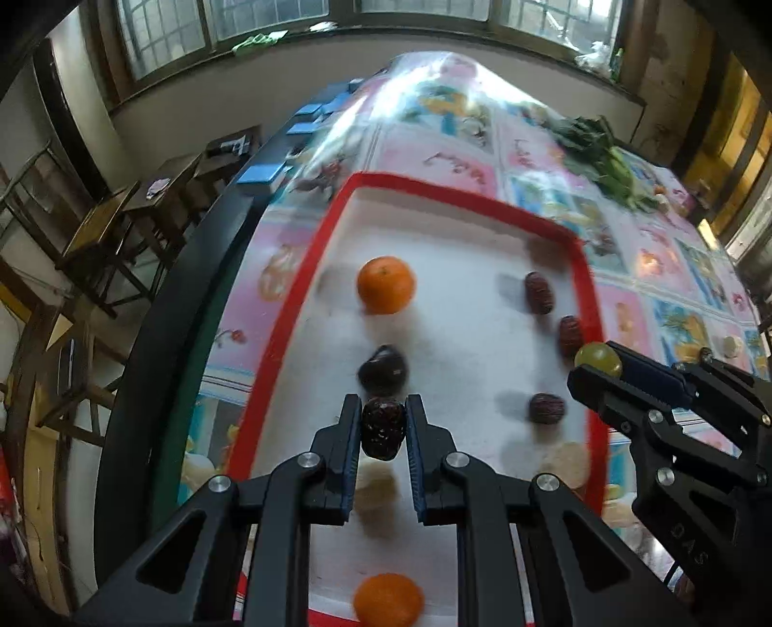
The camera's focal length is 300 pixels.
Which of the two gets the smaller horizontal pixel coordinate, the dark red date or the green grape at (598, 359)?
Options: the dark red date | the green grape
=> the dark red date
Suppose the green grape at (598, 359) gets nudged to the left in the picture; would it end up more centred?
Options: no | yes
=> yes
